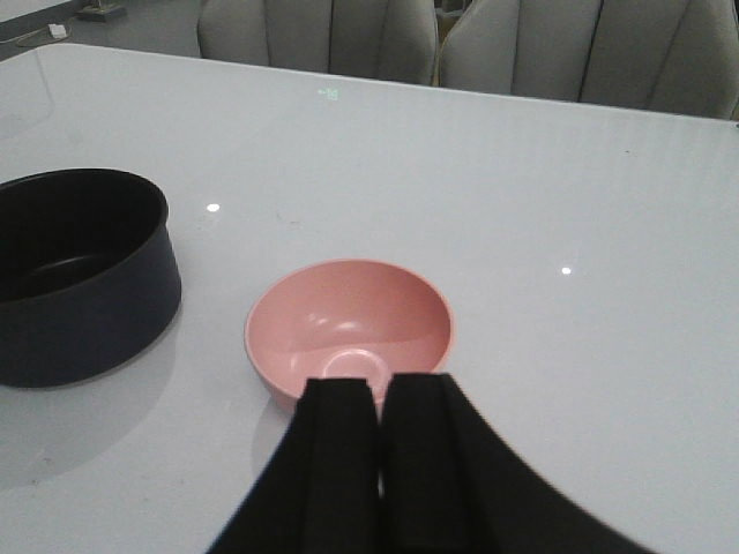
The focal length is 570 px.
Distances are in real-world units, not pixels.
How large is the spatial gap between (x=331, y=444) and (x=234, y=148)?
2.142 ft

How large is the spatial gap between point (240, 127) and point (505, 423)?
0.533 meters

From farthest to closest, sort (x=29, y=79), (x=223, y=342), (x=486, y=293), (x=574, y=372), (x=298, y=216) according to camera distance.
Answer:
(x=29, y=79) → (x=298, y=216) → (x=486, y=293) → (x=223, y=342) → (x=574, y=372)

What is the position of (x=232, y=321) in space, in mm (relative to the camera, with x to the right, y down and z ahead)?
(-106, 46, 449)

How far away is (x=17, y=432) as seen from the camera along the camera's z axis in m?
0.368

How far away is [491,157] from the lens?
2.197 ft

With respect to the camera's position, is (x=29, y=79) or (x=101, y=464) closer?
(x=101, y=464)

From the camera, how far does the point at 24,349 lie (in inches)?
14.26

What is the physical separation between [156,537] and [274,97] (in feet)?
2.117

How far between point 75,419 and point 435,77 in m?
0.863

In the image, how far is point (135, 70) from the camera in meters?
0.921

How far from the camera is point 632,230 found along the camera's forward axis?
1.786ft

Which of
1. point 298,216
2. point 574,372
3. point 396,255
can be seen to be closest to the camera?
point 574,372

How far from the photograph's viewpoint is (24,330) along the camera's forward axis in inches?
13.85

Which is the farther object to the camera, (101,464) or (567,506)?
(101,464)

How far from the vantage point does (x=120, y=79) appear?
0.892 meters

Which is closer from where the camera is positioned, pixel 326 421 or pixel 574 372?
pixel 326 421

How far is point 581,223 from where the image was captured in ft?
1.825

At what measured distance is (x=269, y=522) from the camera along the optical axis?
0.072m

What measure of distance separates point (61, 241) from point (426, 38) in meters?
0.741

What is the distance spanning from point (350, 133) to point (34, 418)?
484 millimetres

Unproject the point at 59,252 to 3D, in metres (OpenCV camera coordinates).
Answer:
(-0.265, -0.010, 0.495)

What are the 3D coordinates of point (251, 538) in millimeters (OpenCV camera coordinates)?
(-14, 33, 69)
